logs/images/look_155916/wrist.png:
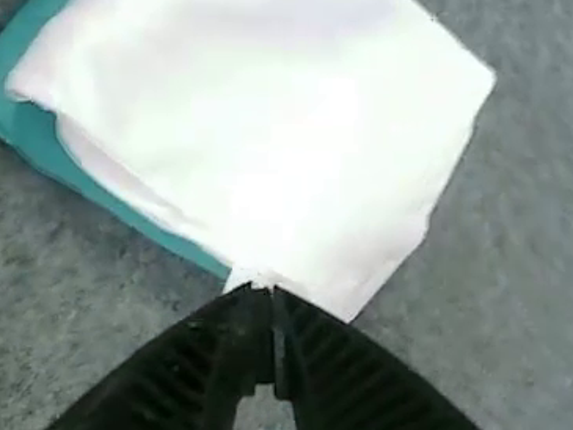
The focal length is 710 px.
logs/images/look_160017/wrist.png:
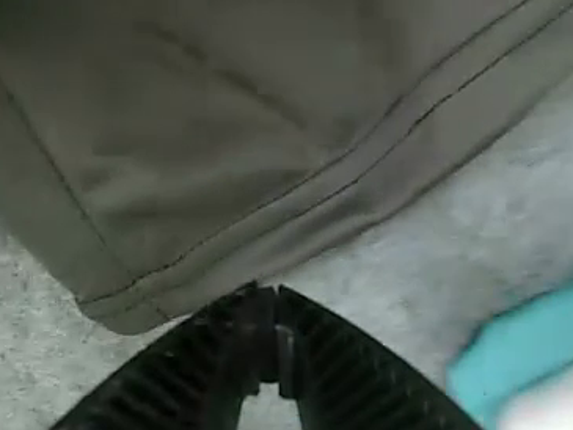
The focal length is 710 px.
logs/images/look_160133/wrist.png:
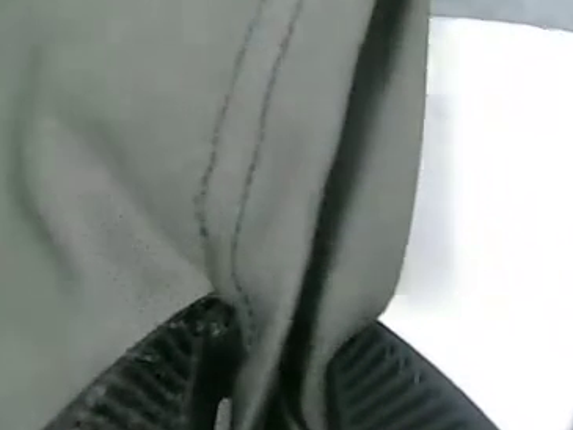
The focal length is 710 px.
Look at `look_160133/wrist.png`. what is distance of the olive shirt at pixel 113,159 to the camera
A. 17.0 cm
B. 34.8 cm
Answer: A. 17.0 cm
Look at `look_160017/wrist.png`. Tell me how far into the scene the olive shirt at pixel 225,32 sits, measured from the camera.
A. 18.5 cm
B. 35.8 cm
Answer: A. 18.5 cm
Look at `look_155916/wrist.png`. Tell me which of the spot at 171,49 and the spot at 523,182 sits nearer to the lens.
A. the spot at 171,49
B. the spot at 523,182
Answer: A. the spot at 171,49
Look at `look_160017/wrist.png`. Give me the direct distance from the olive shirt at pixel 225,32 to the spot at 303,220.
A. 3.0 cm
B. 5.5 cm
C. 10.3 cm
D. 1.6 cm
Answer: B. 5.5 cm
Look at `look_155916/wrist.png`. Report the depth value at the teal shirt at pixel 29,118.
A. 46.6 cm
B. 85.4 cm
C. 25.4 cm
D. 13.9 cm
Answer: C. 25.4 cm
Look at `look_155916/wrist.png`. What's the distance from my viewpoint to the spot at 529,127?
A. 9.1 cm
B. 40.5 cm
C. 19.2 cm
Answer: B. 40.5 cm
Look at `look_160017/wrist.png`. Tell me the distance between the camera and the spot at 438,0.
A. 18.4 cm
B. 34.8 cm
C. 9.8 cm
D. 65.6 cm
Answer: A. 18.4 cm
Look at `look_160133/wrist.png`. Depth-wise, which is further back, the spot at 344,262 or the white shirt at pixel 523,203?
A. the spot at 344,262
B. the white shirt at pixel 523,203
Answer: B. the white shirt at pixel 523,203
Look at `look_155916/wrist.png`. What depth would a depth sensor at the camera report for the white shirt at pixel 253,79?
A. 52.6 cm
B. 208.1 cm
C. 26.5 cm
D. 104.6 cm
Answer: C. 26.5 cm
